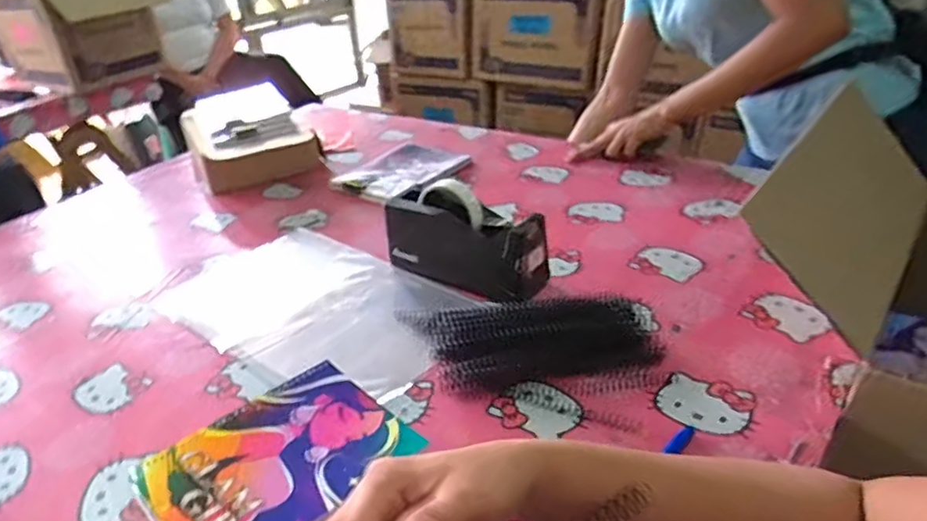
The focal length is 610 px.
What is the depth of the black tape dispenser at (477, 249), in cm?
76.4
